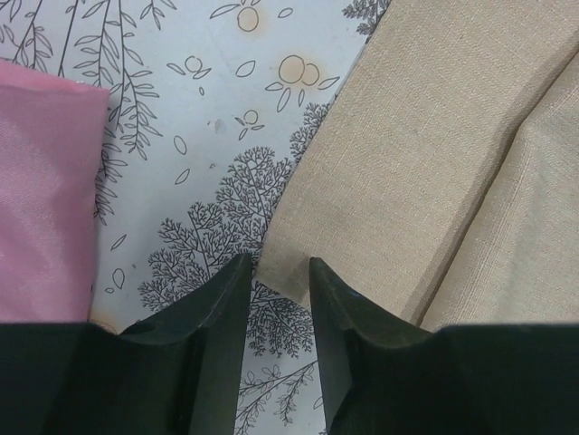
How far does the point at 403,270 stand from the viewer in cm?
16.6

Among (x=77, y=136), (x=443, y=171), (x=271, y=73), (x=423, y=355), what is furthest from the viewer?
(x=443, y=171)

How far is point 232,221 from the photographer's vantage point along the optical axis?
5.80 inches

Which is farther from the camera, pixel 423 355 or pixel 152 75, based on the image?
pixel 152 75

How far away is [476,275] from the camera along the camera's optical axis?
0.512ft

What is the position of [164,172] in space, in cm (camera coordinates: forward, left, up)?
(13.8, 4.6, 1.9)

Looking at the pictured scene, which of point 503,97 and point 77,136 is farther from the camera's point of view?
point 503,97

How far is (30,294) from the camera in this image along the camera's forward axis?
0.129m

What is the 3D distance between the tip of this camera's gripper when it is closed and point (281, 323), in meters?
0.031

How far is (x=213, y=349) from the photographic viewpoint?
7.1 cm

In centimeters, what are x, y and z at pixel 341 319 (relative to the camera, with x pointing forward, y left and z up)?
(8.1, -1.4, -2.3)

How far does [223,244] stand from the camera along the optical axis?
0.149 m

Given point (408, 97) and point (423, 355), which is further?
point (408, 97)

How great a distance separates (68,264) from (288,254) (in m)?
0.084

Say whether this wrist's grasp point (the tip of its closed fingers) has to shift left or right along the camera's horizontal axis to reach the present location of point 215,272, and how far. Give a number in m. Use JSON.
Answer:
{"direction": "left", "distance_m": 0.027}

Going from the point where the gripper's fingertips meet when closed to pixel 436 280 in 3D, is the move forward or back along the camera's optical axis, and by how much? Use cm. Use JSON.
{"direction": "forward", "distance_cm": 2.0}

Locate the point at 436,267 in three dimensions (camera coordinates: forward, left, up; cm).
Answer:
(16.9, -7.4, -2.2)

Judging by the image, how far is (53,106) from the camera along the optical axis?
10.3 cm

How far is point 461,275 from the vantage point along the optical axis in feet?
0.521

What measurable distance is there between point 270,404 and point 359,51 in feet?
0.534

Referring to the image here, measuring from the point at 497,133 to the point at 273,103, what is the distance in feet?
0.339

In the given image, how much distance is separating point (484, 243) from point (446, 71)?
0.250 feet

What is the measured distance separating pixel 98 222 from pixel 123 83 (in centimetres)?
5.3

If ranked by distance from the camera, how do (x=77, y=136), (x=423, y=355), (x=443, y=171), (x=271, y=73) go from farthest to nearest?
(x=443, y=171) > (x=271, y=73) > (x=77, y=136) > (x=423, y=355)

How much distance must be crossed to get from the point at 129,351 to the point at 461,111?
6.39 inches

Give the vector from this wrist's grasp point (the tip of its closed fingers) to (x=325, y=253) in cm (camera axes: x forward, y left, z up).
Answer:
(0.8, -2.0, 0.4)

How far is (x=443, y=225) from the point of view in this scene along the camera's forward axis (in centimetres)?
16.5
